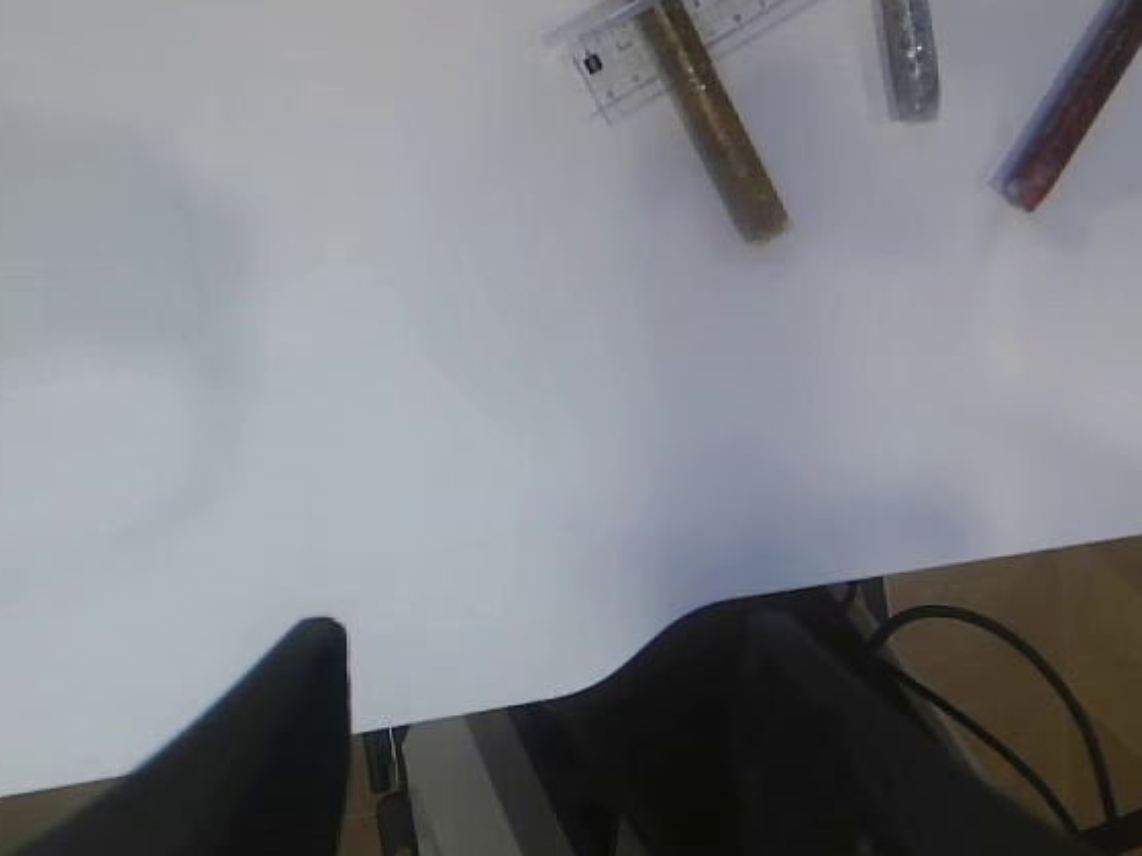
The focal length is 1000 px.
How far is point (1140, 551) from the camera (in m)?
1.208
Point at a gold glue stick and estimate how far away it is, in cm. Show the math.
Location: (706, 117)
Edge pixels: (677, 110), (722, 87)
Size in pixels = √((722 - 677)² + (110 - 87)²) = 51 px
Physical size ≈ 1.6 cm
Distance from the camera = focal length × physical size / size in pixels = 1000 × 1.6 / 51 = 31.4 cm
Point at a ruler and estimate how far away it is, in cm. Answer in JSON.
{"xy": [686, 17], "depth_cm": 32.9}
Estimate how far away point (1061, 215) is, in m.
0.371
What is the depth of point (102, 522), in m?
0.316
